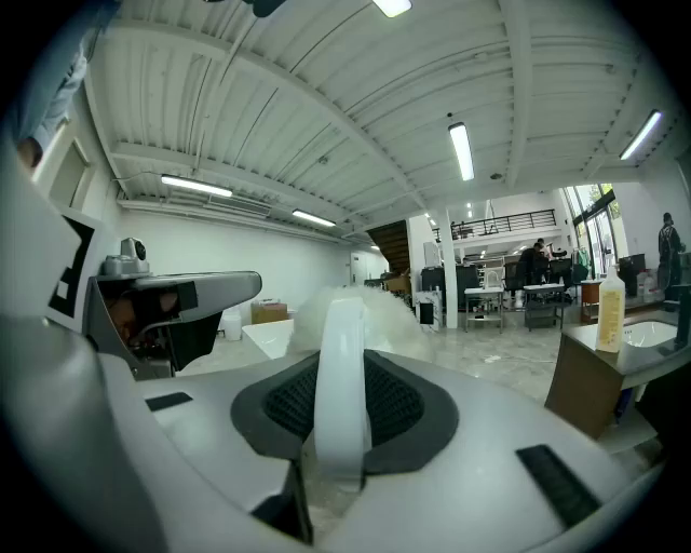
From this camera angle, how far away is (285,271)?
449.9 centimetres

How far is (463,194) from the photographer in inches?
115.74

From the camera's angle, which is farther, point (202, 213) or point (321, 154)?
point (202, 213)

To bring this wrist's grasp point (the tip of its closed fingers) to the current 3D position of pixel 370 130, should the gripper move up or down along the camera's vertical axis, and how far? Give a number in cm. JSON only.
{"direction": "up", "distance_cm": 182.5}

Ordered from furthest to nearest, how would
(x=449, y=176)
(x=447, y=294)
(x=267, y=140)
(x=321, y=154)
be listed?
(x=447, y=294) > (x=449, y=176) > (x=321, y=154) > (x=267, y=140)

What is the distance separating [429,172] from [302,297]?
4.461 meters

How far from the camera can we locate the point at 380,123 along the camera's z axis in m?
1.559

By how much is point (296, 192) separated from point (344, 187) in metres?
0.956

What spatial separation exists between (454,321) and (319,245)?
4446 mm

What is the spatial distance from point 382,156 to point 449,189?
6.457 ft

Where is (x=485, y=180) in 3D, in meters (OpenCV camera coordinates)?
(2.770, -1.813, 2.452)

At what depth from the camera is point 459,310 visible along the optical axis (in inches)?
123.33

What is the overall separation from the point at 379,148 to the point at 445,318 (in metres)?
3.544

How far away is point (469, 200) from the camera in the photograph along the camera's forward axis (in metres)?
2.881

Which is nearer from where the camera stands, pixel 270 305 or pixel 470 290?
pixel 470 290

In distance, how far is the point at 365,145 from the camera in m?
1.728

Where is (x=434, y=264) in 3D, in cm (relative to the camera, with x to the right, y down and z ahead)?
(260.8, -20.7, 455.7)

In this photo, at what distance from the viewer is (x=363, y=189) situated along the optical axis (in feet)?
10.196

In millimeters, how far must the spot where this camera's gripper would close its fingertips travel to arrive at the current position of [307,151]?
2637

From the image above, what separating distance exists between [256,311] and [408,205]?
4.378 m

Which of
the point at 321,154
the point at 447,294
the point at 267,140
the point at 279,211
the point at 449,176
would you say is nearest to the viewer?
the point at 267,140

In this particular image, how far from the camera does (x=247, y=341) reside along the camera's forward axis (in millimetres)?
1483

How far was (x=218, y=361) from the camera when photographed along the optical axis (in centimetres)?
186.3

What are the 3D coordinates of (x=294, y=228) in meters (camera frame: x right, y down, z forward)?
(-1.441, -1.151, 4.219)

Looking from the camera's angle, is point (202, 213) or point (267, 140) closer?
point (267, 140)

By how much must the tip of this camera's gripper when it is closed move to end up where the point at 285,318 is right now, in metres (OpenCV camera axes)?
(-1.329, 0.963, 3.214)

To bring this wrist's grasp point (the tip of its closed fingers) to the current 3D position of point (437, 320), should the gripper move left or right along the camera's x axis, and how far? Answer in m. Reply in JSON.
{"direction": "right", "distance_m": 1.751}
